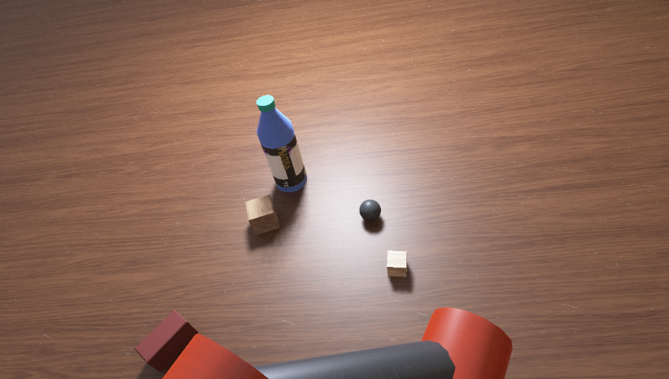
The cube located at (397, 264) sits 63.1 cm from the camera.
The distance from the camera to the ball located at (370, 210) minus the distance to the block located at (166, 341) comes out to 11.8 cm.
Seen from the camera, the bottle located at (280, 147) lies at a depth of 72.1 cm.
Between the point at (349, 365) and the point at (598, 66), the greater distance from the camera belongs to the point at (598, 66).
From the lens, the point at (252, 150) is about 91.6 cm away.
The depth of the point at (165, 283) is 70.9 cm.
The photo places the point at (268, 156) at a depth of 74.5 cm.
